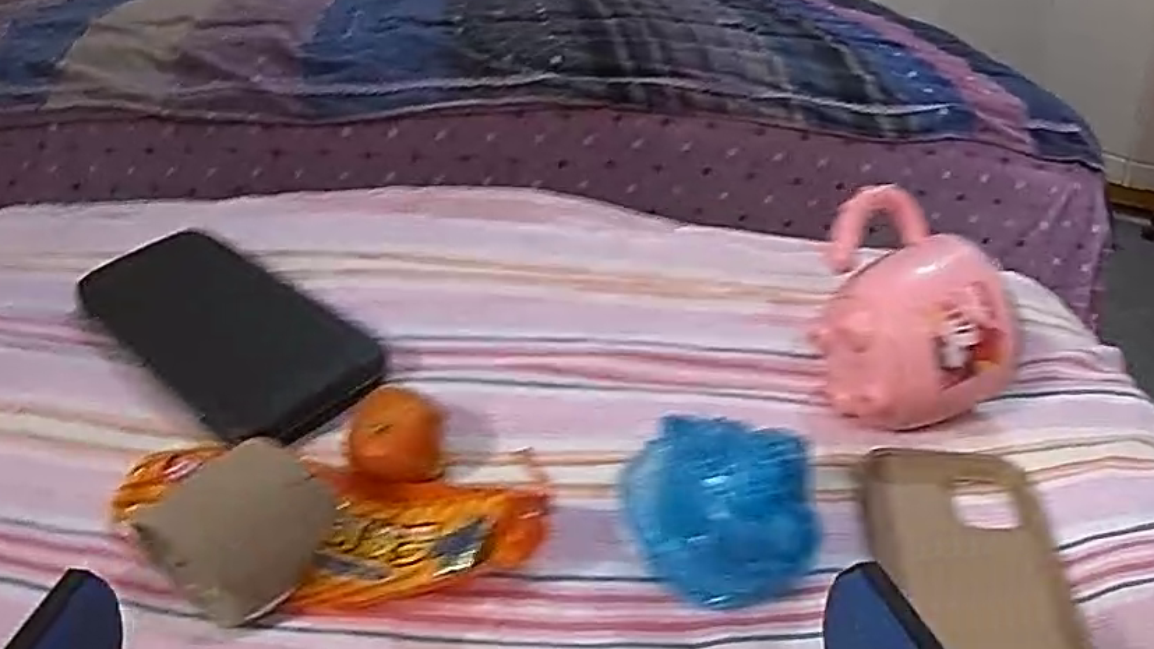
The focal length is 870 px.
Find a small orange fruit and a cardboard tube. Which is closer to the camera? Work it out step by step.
Small orange fruit: at (395, 434), depth ≈ 30.4 cm
Cardboard tube: at (239, 532), depth ≈ 25.4 cm
Depths: 25.4 < 30.4
Answer: cardboard tube
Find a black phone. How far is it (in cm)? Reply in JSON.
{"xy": [232, 337], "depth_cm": 35.9}
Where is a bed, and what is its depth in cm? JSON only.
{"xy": [399, 64], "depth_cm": 88.6}
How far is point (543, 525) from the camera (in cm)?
26.5
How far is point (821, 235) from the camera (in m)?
0.893
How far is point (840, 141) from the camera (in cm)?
83.6
